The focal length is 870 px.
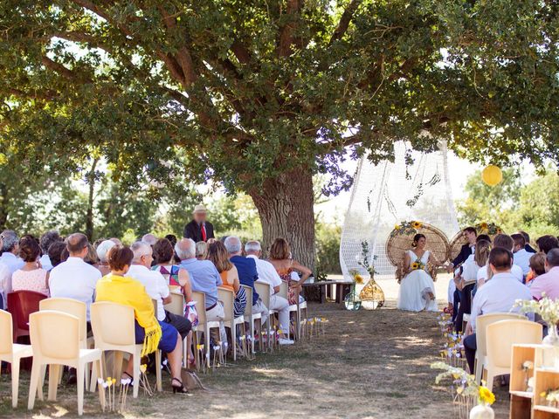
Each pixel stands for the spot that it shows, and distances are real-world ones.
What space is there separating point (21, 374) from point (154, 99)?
536cm

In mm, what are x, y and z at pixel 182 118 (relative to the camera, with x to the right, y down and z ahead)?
(-1514, -1432, 13609)

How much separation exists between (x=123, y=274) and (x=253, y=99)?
695 cm

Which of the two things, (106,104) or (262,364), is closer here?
(262,364)

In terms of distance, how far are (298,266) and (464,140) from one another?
716 centimetres

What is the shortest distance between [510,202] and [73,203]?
39.7 metres

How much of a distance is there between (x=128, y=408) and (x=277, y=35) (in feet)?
27.5

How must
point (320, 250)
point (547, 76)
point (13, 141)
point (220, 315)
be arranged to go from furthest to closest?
point (320, 250) → point (13, 141) → point (547, 76) → point (220, 315)

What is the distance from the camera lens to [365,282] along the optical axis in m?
21.3

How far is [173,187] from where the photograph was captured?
43.8 ft

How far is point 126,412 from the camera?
272 inches

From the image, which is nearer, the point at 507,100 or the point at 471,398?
the point at 471,398

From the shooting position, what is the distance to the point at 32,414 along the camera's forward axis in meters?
6.82

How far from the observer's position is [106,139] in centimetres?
1273

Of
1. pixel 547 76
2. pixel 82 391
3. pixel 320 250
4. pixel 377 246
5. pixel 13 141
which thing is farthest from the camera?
pixel 320 250

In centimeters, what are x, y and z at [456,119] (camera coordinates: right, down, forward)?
(305, -156, 1495)

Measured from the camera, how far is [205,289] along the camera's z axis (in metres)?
9.30

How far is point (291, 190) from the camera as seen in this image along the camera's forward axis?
636 inches

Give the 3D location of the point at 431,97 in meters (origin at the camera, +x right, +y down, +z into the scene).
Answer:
(2.52, -1.87, 14.45)

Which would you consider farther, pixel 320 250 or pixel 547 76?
pixel 320 250

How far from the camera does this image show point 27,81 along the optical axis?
15.6 m

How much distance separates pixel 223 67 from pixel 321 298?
5707mm

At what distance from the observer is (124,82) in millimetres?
14039
